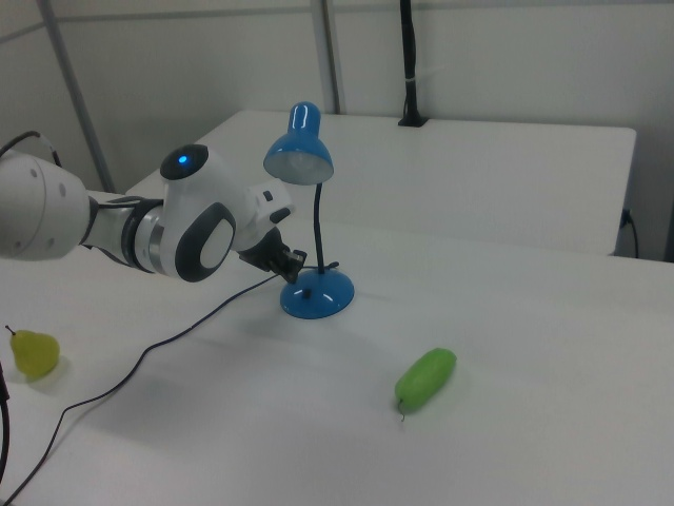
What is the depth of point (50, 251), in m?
0.66
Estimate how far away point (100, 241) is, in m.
0.85
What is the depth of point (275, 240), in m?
1.00
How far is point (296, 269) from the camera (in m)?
1.05
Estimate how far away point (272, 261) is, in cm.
103.9
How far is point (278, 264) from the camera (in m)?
1.05
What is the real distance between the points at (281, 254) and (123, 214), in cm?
25.8
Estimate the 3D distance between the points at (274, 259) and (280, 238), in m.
0.04
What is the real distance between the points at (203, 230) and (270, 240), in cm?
16.9
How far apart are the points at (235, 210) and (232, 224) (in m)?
0.03
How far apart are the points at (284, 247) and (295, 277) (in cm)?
10.1
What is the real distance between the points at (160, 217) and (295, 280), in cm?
33.5
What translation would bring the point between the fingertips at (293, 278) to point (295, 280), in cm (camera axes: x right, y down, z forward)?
0.5, 0.3, -1.4
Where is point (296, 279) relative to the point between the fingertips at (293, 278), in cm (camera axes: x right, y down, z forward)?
0.7, 0.1, -1.9
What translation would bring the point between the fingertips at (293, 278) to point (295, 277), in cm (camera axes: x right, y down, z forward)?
0.5, -0.3, -2.3
